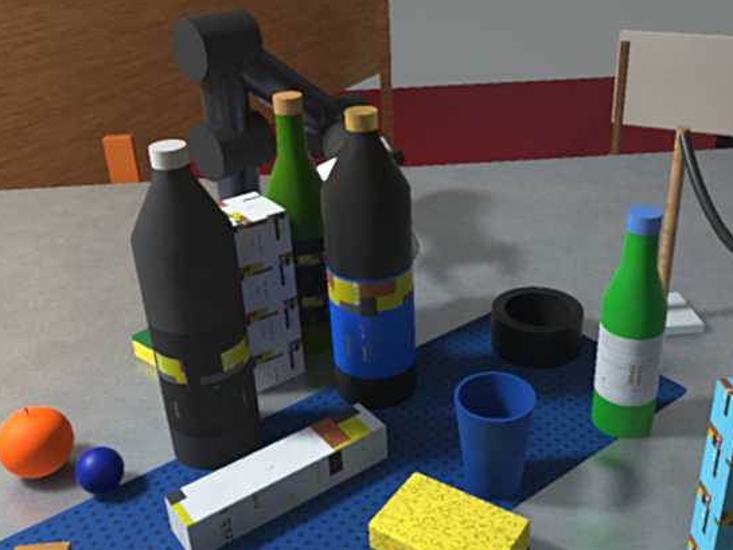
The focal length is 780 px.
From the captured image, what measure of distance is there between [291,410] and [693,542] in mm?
410

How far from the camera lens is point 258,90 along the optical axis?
1070mm

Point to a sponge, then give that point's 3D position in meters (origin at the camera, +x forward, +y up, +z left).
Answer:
[449,537], at (0.628, -0.209, -0.067)

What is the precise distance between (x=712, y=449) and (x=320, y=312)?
0.46 m

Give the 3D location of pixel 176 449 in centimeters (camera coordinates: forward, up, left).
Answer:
(77.2, -16.9, 18.3)

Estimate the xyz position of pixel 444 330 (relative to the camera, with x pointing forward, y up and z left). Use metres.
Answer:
(0.962, -0.068, -0.096)

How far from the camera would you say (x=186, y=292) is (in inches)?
26.51

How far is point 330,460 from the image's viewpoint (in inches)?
28.28

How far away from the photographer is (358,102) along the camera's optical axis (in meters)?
1.16

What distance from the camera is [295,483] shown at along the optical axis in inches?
27.67

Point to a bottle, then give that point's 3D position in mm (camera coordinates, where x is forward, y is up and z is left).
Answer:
(370,268), at (752, 7, -4)

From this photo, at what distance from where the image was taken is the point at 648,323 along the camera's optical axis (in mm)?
703

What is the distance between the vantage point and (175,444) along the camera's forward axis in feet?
2.52

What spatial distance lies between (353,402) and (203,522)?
0.23 m

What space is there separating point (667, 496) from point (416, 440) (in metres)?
0.24

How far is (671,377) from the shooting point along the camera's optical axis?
85.0 centimetres

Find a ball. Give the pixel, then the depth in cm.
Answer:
(100, 469), 72.3 cm
